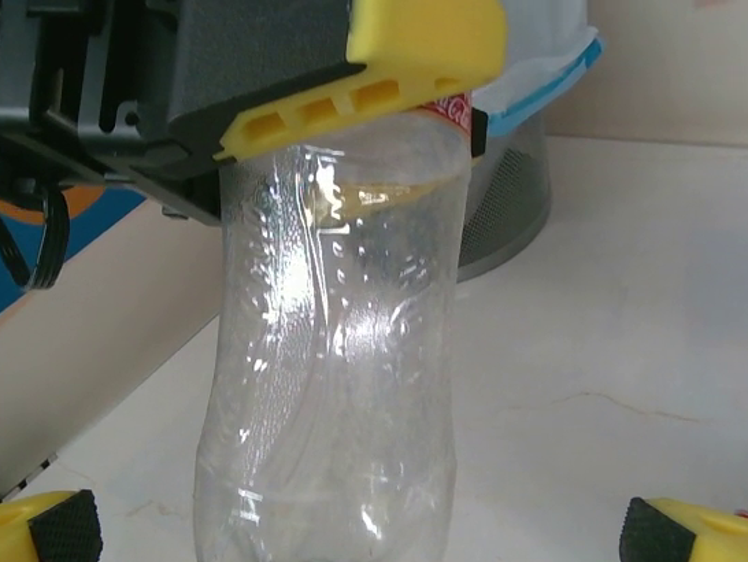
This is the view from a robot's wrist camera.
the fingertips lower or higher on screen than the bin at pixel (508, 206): lower
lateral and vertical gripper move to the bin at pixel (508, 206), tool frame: right: 14 cm, down: 5 cm
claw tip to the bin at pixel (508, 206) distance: 45 cm
